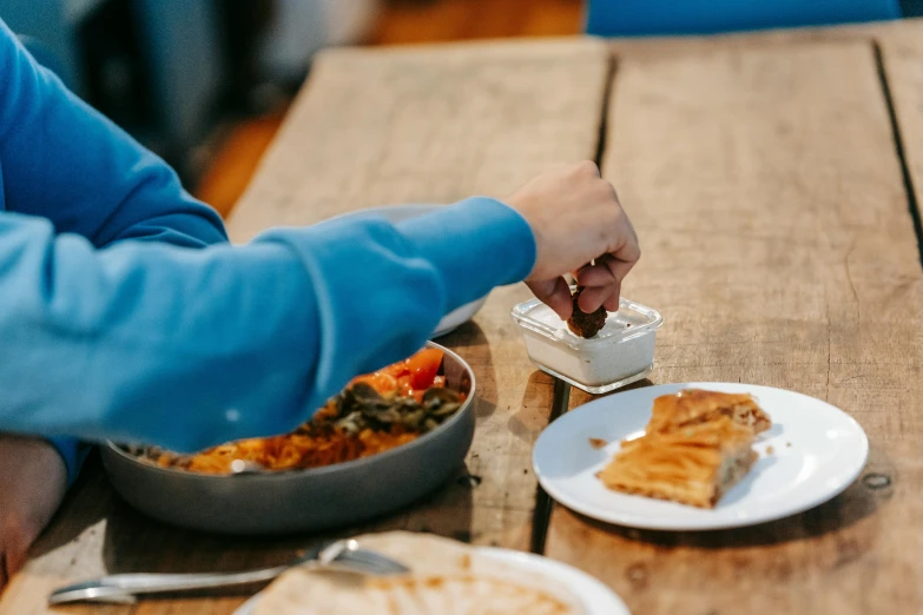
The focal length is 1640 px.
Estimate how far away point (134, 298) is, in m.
0.901
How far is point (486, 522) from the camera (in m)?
0.968
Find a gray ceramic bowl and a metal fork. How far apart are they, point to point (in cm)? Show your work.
Gray ceramic bowl: at (303, 487), depth ≈ 93.1 cm
Metal fork: at (193, 582), depth ≈ 91.1 cm
Difference in the image plane ≈ 7.8 cm
Depth difference = 93.1 − 91.1 = 2.0 cm
Distance = √(difference in the image plane² + depth difference²) = √(7.8² + 2.0²) = 8.1 cm
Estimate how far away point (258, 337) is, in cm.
90.7
